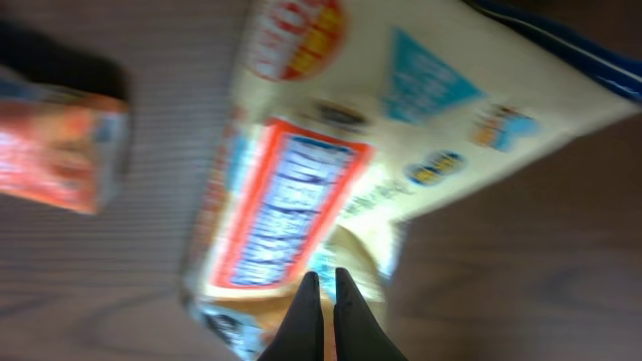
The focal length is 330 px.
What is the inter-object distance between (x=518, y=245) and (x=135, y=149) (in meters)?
0.23

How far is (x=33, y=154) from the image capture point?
128 mm

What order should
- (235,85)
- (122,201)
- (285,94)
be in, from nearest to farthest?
(285,94), (235,85), (122,201)

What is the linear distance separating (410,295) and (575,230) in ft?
0.36

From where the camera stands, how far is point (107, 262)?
20.2cm

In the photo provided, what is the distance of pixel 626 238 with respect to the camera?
206 millimetres

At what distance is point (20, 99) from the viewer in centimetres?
12.8

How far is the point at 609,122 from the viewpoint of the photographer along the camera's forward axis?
0.558 feet

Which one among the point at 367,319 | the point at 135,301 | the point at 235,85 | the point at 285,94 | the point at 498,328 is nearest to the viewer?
the point at 367,319

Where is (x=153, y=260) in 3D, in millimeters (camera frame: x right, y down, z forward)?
(-102, 51, 202)

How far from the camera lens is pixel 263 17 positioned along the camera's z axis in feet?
0.44

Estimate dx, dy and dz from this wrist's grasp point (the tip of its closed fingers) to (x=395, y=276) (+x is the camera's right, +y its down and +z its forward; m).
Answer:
(0.051, 0.029, 0.120)

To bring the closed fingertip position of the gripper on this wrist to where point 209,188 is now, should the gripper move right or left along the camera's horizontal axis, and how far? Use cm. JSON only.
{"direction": "left", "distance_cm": 6.0}

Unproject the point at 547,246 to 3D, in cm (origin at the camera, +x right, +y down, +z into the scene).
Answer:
(14.7, 4.3, 20.7)

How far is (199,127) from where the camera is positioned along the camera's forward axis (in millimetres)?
165

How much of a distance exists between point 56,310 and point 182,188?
0.14m

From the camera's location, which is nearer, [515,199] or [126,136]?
[126,136]

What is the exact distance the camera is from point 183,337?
23.6cm

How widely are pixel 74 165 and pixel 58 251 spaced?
0.09 metres

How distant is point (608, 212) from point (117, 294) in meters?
0.32

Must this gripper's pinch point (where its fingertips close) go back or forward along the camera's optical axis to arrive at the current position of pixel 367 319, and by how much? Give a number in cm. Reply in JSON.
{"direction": "back", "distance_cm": 2.8}

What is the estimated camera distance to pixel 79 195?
14.4cm

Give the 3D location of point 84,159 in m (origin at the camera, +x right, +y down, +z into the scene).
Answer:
(-0.102, -0.008, 0.141)

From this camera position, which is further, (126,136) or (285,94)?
(126,136)

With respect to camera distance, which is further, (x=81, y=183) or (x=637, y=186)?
(x=637, y=186)

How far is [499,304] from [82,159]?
266 mm

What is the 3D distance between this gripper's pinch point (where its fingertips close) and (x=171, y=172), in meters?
0.12
